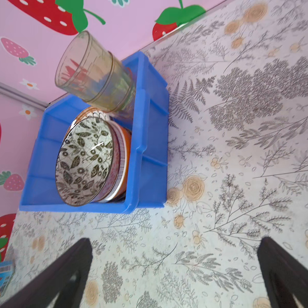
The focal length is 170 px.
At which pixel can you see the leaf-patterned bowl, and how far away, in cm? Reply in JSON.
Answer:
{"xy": [84, 160], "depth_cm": 30.6}

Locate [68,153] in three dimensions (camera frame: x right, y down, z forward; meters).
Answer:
(-0.133, -0.001, 0.292)

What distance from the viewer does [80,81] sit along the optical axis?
24.1 centimetres

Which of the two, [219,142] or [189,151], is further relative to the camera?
[189,151]

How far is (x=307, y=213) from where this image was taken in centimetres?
17.7

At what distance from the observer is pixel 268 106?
0.230m

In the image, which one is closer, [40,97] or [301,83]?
[301,83]

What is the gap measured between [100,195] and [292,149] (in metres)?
0.254

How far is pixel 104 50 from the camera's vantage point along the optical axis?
253 mm

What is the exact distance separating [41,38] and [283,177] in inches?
26.44

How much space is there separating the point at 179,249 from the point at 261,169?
6.48 inches

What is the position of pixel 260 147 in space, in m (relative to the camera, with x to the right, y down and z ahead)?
(0.150, -0.009, 0.225)

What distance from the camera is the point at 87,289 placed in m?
0.375

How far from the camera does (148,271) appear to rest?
0.960 feet

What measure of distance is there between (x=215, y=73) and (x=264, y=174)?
0.618ft

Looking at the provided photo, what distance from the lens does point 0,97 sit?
766 millimetres

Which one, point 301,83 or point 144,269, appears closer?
point 301,83

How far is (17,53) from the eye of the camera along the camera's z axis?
1.967ft
